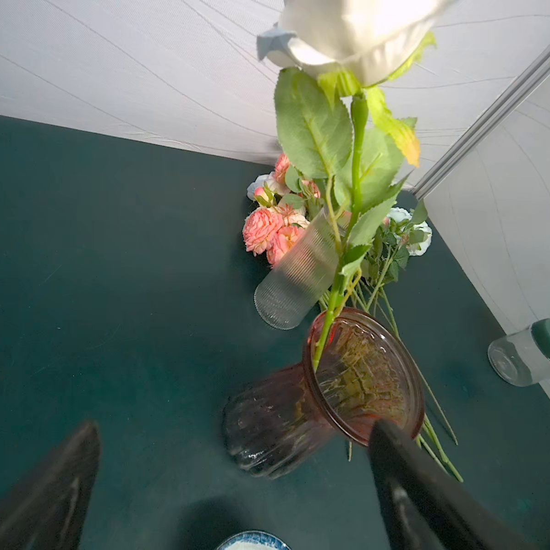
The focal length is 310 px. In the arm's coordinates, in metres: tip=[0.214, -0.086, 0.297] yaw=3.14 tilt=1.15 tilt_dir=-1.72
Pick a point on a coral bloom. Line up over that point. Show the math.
Coral bloom: pixel (264, 222)
Going straight down, the gripper lands at: (143, 497)
Gap right in the picture ~ 0.121 m
Gap up in the picture ~ 0.332 m
Picture right, in the arm's axes = (cos(yaw), sin(yaw)) = (cos(3.14), sin(3.14)) = (-1.000, 0.002)
Picture up, in the arm's axes = (-sin(yaw), cos(yaw)) = (-0.002, -1.000)
Move = gap right * picture right + gap up * picture up = 0.121 * (-1.000, 0.002) + 0.332 * (-0.002, -1.000) = (-0.122, -0.332) m
Target = tip + move = (0.214, -0.086) + (-0.122, -0.332) = (0.092, -0.418) m
Distance to move = sqrt((-0.122)**2 + (-0.332)**2) = 0.354 m
Lined up before the move (within 0.02 m)? 0.354 >= 0.02, so no
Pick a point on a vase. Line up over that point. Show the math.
Vase: pixel (285, 415)
Going straight down, the gripper lands at: (143, 497)
Gap right in the picture ~ 0.100 m
Gap up in the picture ~ 0.050 m
Picture right, in the arm's axes = (cos(yaw), sin(yaw)) = (cos(3.14), sin(3.14)) = (-1.000, 0.002)
Picture up, in the arm's axes = (-sin(yaw), cos(yaw)) = (-0.002, -1.000)
Move = gap right * picture right + gap up * picture up = 0.100 * (-1.000, 0.002) + 0.050 * (-0.002, -1.000) = (-0.100, -0.050) m
Target = tip + move = (0.214, -0.086) + (-0.100, -0.050) = (0.114, -0.136) m
Distance to move = sqrt((-0.100)**2 + (-0.050)**2) = 0.112 m
Lined up before the move (within 0.02 m)? 0.112 >= 0.02, so no
